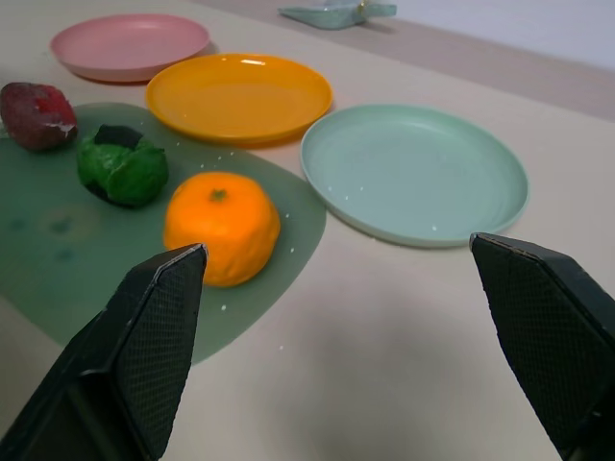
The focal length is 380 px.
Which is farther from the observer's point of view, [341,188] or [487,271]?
[341,188]

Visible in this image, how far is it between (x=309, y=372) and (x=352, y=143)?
9.14 inches

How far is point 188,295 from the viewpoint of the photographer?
87 millimetres

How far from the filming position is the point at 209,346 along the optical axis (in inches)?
8.50

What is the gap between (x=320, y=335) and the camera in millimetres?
225

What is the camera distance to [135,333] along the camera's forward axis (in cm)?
6.2

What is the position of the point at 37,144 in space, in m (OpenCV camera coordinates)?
(-0.221, -0.071, 0.314)

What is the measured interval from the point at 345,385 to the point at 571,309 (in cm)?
15.9

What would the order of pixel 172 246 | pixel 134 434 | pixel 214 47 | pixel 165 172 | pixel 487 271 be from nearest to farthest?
1. pixel 134 434
2. pixel 487 271
3. pixel 172 246
4. pixel 165 172
5. pixel 214 47

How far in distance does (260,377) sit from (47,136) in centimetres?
26.8

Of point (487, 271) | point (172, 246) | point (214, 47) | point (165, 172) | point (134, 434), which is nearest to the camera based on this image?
point (134, 434)

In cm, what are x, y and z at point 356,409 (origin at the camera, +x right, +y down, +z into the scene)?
(2.9, 9.4, 19.7)

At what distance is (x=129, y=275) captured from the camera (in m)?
0.073

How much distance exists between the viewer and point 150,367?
66 millimetres

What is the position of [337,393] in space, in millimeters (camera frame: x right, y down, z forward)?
(19, 88, 202)

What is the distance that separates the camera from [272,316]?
232mm

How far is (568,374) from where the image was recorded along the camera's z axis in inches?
2.59

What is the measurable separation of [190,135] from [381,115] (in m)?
0.196

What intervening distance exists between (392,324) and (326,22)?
0.564 m

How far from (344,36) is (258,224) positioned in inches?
19.73

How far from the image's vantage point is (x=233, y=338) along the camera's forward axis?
220mm

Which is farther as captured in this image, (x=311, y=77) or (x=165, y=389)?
(x=311, y=77)

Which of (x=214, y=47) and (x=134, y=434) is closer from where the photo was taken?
(x=134, y=434)
